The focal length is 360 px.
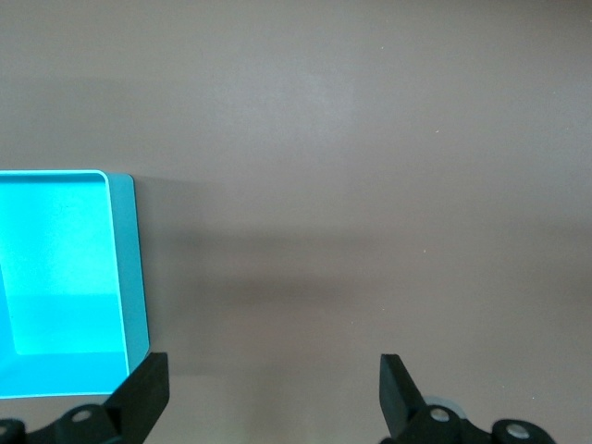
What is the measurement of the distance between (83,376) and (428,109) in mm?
682

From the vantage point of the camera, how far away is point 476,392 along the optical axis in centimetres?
66.5

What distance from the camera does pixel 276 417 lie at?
2.169 feet

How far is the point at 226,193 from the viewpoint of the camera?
0.56 meters

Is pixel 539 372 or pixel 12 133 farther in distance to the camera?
pixel 539 372

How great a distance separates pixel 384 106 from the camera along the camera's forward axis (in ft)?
1.78

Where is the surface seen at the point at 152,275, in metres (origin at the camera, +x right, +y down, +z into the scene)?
(-0.242, 0.081, 0.590)

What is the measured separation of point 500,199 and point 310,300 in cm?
35.6

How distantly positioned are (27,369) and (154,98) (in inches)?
18.86

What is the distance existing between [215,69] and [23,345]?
1.834 feet

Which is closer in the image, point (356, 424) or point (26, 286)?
point (26, 286)

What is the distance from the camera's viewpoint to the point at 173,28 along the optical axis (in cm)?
50.9

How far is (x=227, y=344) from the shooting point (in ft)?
2.05

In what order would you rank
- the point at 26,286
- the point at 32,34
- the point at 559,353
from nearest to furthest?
the point at 32,34 → the point at 26,286 → the point at 559,353

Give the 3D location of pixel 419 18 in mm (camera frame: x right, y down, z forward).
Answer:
(176, -302, 518)

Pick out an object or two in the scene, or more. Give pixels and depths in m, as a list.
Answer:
- bin [130, 268]: 0.538 m

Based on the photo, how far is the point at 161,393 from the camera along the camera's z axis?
0.14m

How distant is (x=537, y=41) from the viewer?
0.53 meters
